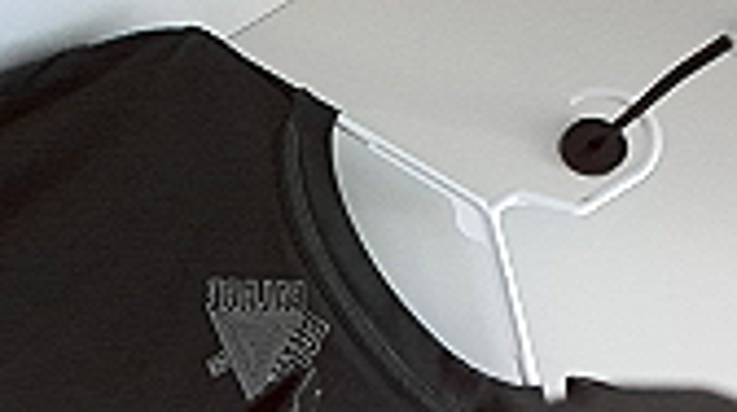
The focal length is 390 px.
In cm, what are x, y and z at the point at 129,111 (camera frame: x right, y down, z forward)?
(-15.1, -6.8, 25.3)

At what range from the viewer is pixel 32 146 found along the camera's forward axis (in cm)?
24.2

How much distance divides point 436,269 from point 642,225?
0.449 feet

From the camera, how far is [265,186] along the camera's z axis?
0.780ft

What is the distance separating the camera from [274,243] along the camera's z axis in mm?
229

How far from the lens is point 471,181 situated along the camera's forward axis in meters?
0.271

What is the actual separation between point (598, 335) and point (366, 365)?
14.8 centimetres

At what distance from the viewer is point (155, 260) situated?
9.11 inches

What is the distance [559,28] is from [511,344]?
22.9cm

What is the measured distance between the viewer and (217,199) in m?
0.238

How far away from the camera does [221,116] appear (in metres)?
0.252

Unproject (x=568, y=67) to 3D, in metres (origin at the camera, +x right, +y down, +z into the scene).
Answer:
(0.147, -0.107, 0.281)

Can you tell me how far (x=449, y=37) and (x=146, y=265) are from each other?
0.261 metres

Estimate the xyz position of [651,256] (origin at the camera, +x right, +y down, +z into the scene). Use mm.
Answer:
(184, 25, 250)

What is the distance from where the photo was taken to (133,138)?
0.250m

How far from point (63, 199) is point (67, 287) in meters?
0.055

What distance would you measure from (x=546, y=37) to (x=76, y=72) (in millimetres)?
326

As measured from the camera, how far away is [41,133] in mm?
243
